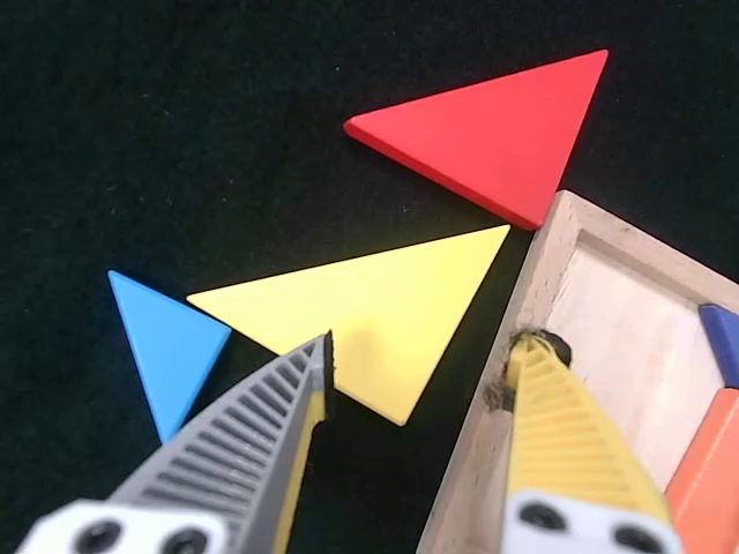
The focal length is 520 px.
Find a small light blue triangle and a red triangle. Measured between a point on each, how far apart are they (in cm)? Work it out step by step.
Small light blue triangle: at (170, 346), depth ≈ 13.3 cm
Red triangle: at (491, 134), depth ≈ 15.9 cm
Difference in the image plane ≈ 10.6 cm
Depth difference = 15.9 - 13.3 = 2.6 cm
Total distance = √(difference in the image plane² + depth difference²) = √(10.6² + 2.6²) = 10.9 cm
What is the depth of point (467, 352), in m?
0.157
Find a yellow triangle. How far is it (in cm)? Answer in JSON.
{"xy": [370, 316], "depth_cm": 14.5}
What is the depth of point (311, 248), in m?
0.151
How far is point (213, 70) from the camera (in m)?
0.152
